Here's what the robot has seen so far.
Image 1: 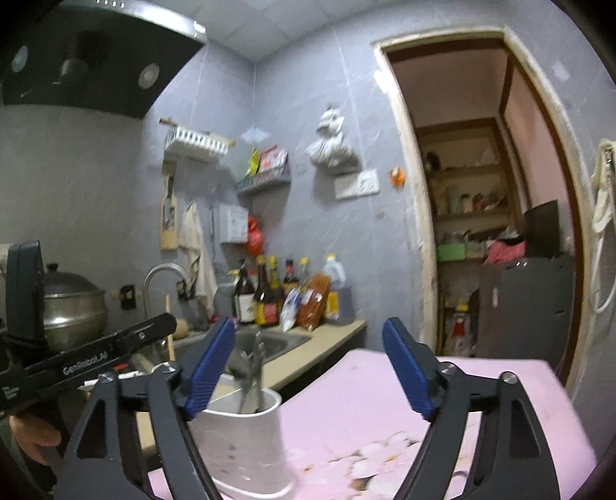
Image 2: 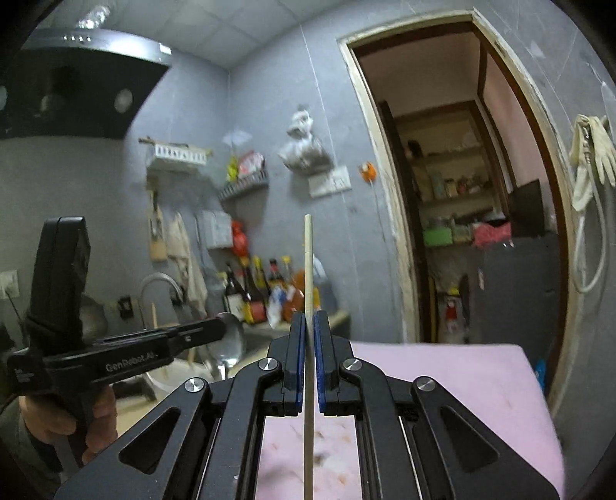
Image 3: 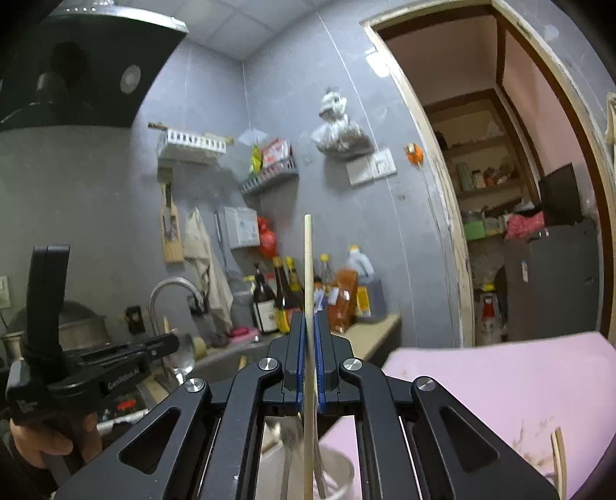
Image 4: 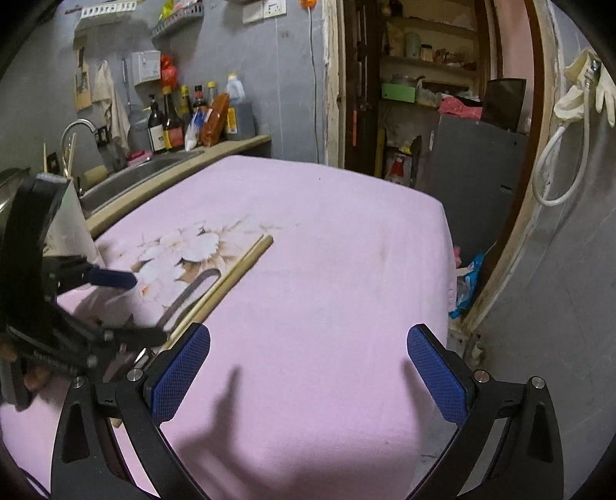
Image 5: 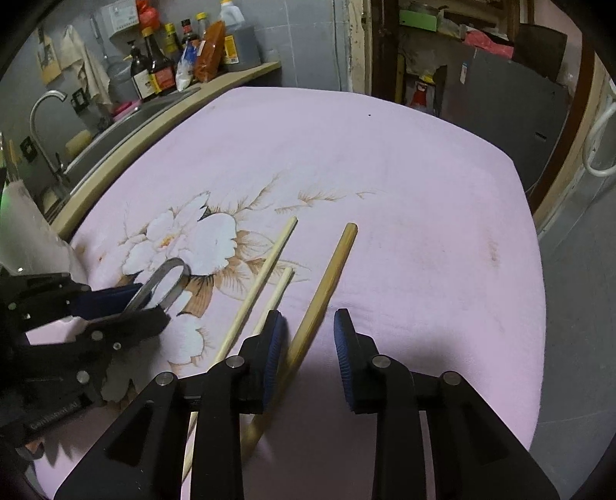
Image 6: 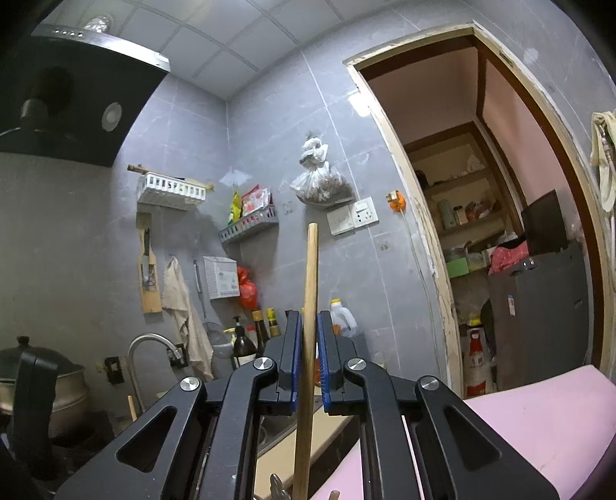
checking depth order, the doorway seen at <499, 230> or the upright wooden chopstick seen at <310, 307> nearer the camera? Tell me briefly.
Looks like the upright wooden chopstick.
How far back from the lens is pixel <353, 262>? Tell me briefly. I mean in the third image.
Estimated at 0.757 metres.
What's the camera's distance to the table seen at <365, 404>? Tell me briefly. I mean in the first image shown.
Maybe 0.319 metres.
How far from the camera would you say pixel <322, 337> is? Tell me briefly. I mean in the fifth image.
Pixel <322, 337> sits about 0.115 metres away.
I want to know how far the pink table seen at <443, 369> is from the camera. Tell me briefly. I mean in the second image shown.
0.337 metres, roughly.
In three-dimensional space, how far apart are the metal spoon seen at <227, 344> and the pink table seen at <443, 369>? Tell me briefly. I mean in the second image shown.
approx 0.371 metres
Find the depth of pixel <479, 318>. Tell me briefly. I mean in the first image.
Approximately 1.205 metres.
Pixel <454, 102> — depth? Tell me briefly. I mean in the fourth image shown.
Pixel <454, 102> sits about 1.112 metres away.
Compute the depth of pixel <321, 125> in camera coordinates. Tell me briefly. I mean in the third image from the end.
About 0.681 metres from the camera.
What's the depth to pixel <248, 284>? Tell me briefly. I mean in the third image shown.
Its depth is about 0.924 metres.
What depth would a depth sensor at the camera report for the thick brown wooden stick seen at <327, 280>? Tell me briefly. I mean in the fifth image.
Maybe 0.130 metres.
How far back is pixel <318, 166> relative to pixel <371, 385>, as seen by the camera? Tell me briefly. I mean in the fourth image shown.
That's about 0.292 metres.
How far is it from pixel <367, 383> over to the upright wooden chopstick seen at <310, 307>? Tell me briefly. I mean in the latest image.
Just about 0.060 metres.
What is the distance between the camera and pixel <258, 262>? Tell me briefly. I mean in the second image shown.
Pixel <258, 262> sits about 1.056 metres away.
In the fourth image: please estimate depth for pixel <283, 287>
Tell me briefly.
The depth is 0.198 metres.
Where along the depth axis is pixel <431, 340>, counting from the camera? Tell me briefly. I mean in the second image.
Its depth is about 1.553 metres.
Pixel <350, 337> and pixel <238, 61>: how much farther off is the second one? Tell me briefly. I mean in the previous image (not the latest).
0.368 metres farther.
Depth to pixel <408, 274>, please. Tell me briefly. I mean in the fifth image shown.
Somewhere near 0.128 metres.
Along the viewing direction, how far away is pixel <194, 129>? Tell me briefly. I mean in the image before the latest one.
Depth: 0.270 metres.
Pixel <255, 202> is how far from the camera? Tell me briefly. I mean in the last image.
0.921 metres.
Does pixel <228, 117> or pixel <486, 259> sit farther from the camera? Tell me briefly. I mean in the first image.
Pixel <486, 259>.
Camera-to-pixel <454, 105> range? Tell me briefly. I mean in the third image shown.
The camera is 1.453 metres from pixel <454, 105>.
